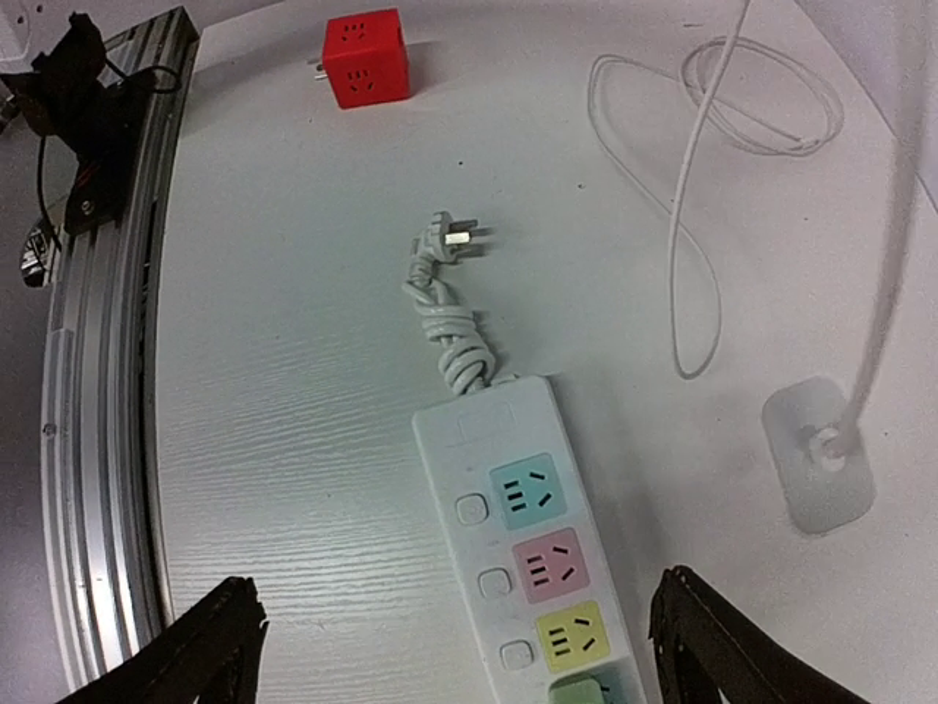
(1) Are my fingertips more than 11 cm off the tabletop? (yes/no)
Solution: yes
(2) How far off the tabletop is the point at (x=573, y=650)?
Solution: Measured up from the tabletop, the point at (x=573, y=650) is at 3.1 cm.
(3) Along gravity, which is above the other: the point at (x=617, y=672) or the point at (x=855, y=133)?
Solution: Of the point at (x=617, y=672) and the point at (x=855, y=133), the point at (x=617, y=672) is higher.
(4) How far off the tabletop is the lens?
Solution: The lens's height over the tabletop is 29.9 cm.
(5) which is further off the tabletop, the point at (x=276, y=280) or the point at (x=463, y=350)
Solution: The one that's higher is the point at (x=463, y=350).
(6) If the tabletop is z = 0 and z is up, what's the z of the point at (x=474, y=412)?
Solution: Relative to the tabletop, the height of the point at (x=474, y=412) is 3.1 cm.
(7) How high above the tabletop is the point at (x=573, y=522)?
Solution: Relative to the tabletop, the height of the point at (x=573, y=522) is 3.1 cm.
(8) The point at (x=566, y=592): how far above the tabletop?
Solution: Measured up from the tabletop, the point at (x=566, y=592) is at 3.1 cm.
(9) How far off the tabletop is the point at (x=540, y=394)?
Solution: The point at (x=540, y=394) is 3.1 cm above the tabletop.
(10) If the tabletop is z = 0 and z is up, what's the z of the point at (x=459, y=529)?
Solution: Measured up from the tabletop, the point at (x=459, y=529) is at 3.1 cm.
